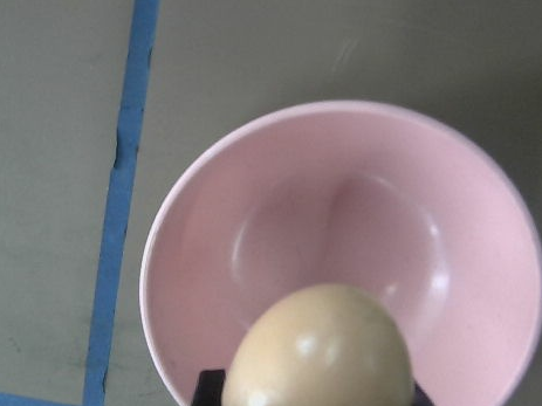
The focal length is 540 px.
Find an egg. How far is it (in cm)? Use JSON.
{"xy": [320, 385], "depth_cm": 11.4}
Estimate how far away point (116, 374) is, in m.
0.237
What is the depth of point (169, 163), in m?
0.218
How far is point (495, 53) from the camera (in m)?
0.204
